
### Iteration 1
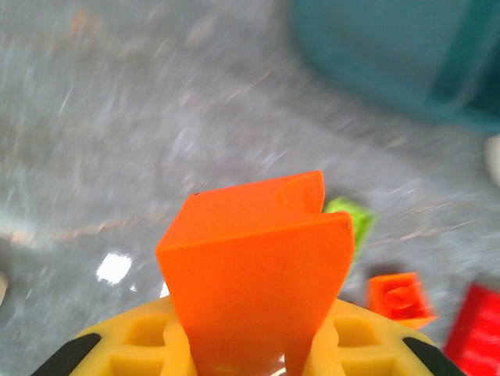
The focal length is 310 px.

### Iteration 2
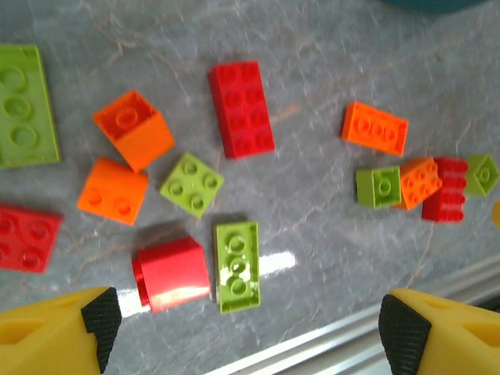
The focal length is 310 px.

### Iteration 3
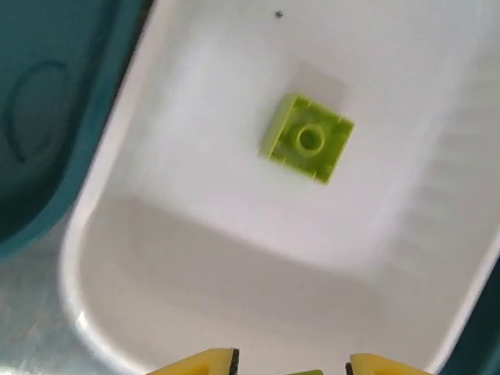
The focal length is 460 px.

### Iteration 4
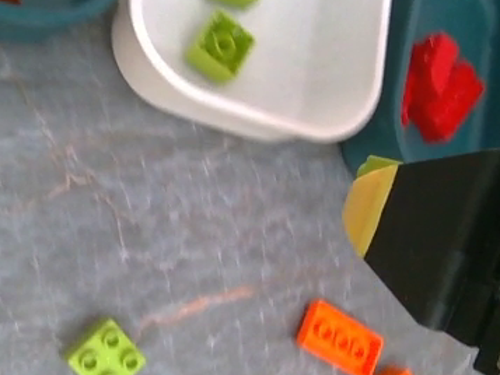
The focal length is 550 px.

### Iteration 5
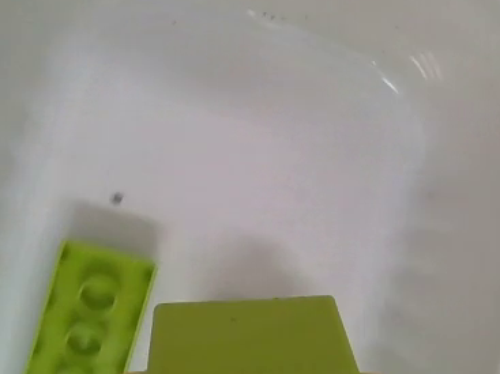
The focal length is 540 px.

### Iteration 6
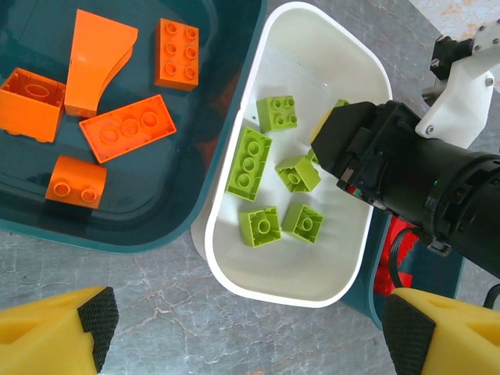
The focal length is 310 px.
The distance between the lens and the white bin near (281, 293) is 24.7 centimeters.
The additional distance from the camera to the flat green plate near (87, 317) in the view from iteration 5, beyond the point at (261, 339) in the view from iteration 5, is 8.7 centimeters.
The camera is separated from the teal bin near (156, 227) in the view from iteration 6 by 22.6 centimeters.
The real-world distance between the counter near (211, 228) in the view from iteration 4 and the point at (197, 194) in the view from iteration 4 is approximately 2.3 centimeters.
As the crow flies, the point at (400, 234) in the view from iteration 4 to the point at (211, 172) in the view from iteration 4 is 17.5 centimeters.
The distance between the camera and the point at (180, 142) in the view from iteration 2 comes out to 21.4 centimeters.
